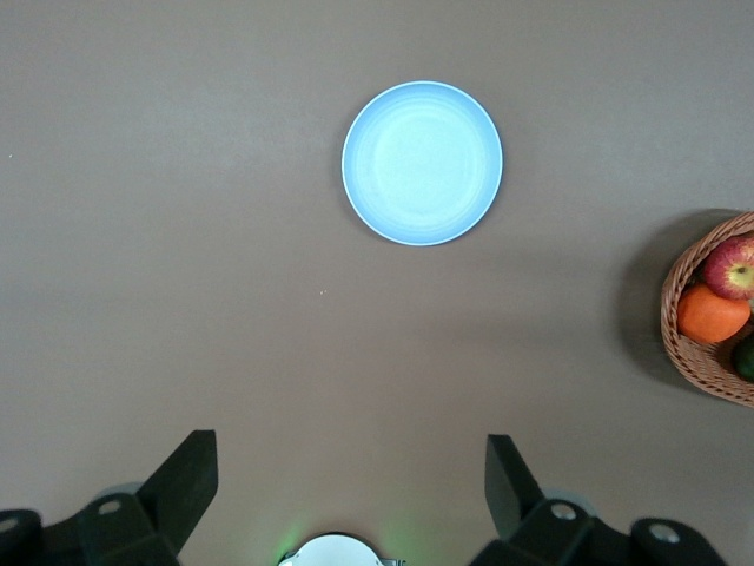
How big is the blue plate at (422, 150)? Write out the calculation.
Physical size ≈ 19.7 cm
Opposite edges: (422, 81), (422, 244)
Apparent size = 244 - 81 = 163 px
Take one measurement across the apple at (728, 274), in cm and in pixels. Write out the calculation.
Physical size ≈ 6.7 cm
Opposite edges: (728, 238), (728, 297)
Apparent size = 297 - 238 = 59 px
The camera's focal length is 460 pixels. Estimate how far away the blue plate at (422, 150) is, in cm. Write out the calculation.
Depth = focal length * physical size / apparent size = 460 * 19.7 / 163 = 55.6 cm
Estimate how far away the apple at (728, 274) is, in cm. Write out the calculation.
Depth = focal length * physical size / apparent size = 460 * 6.7 / 59 = 52.2 cm
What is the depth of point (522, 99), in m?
0.568
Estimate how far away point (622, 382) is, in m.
0.643
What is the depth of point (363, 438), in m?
0.675
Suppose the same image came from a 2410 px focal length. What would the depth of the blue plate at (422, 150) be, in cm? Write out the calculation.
Depth = focal length * physical size / apparent size = 2410 * 19.7 / 163 = 291.3 cm
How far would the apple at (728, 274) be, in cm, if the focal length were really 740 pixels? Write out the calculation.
Depth = focal length * physical size / apparent size = 740 * 6.7 / 59 = 84.0 cm
